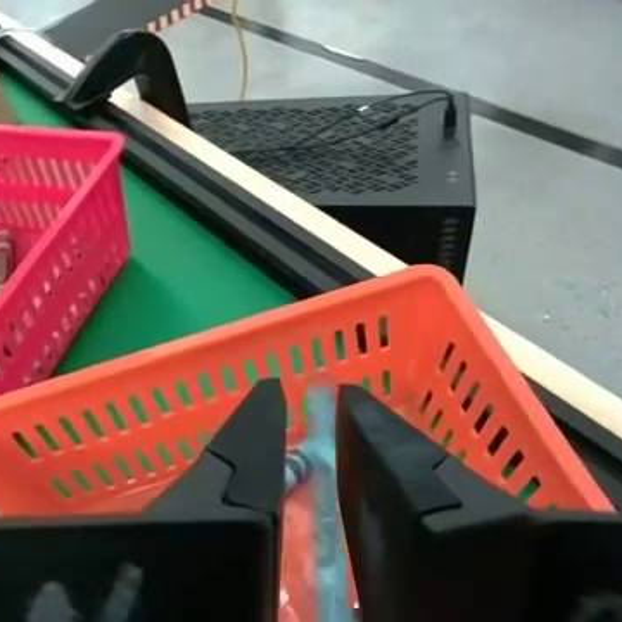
Is the gap between the fingertips and the orange tray located at (220, 370) smaller than 39 mm?
1. No
2. Yes
1. No
